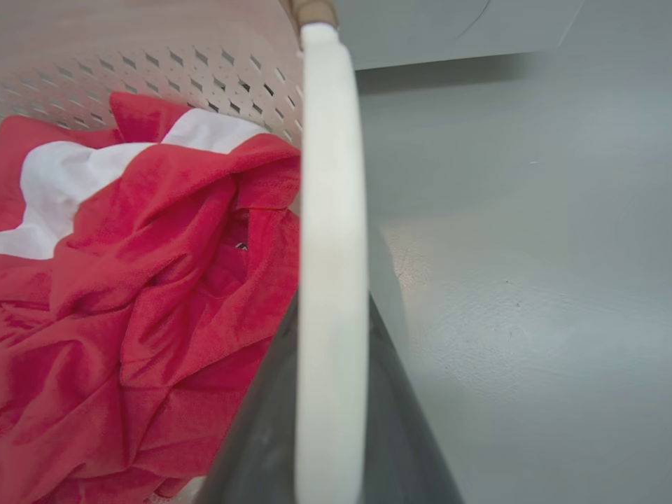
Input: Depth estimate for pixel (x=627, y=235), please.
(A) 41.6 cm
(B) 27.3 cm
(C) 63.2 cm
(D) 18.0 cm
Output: D
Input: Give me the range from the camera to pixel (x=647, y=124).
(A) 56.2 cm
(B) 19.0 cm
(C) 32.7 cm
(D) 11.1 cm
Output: B
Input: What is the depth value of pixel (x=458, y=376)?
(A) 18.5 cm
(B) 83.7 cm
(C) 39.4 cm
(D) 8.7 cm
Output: A
